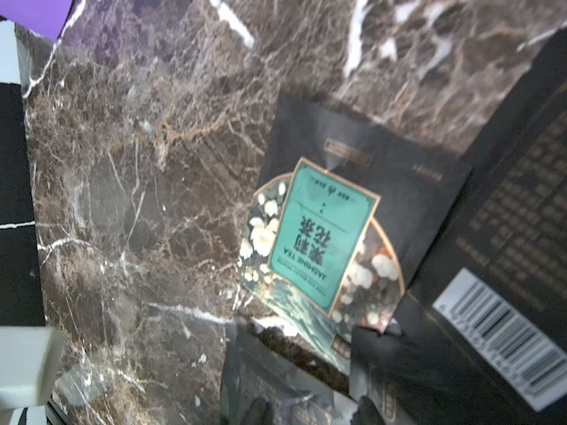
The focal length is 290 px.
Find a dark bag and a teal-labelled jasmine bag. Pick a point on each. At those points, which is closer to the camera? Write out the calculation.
Dark bag: at (292, 424), depth ≈ 13.5 cm
Teal-labelled jasmine bag: at (322, 237), depth ≈ 11.4 cm
Comparison: 11.4 < 13.5
Closer to the camera: teal-labelled jasmine bag
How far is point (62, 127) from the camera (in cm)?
26.9
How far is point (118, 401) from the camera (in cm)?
25.9
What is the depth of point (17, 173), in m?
0.35
